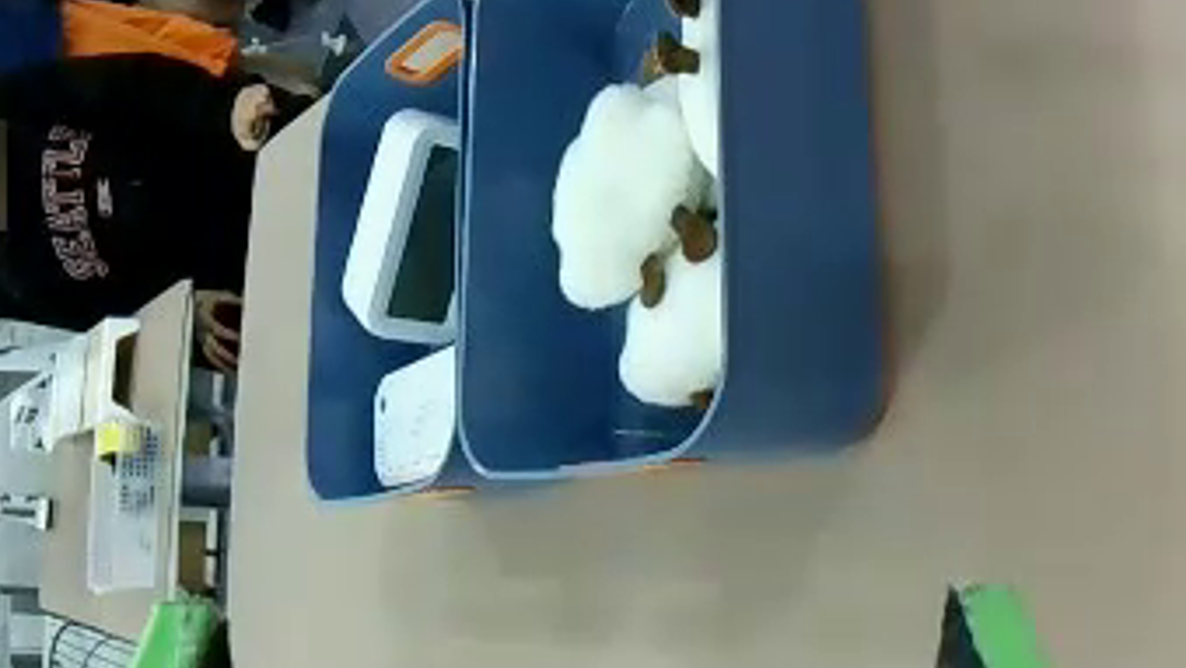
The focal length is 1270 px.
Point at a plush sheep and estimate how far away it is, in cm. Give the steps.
Position in the image: (627, 180)
Endpoints: (615, 85), (641, 283)
Size in pixels = √((641 - 615)² + (283 - 85)²) = 200 px
Physical size ≈ 8.6 cm
Distance from the camera = focal length × physical size / size in pixels = 1270 × 8.6 / 200 = 54.6 cm
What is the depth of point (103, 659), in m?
2.22
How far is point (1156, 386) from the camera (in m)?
0.39
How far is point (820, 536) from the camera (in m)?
0.52
